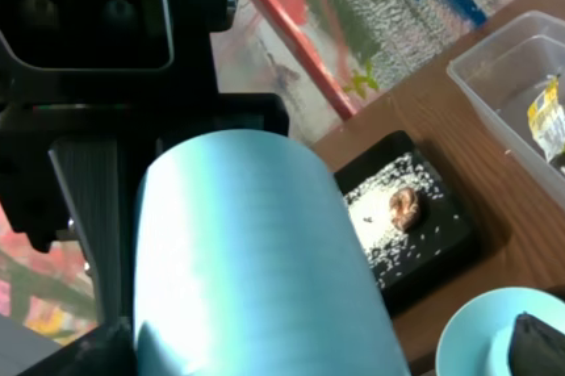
The light-blue cup at <472, 356> is the target. How far do I shift sideways and vertically to align in cm? Count right and up as positive.
Answer: 13.0, -21.4
After going 9 cm forward, am I still short of the light-blue cup at <472, 356>? (Y/N)
Answer: Y.
How far away is the black tray at <422, 272> from the hand's fingertips in cm?
Answer: 37.4
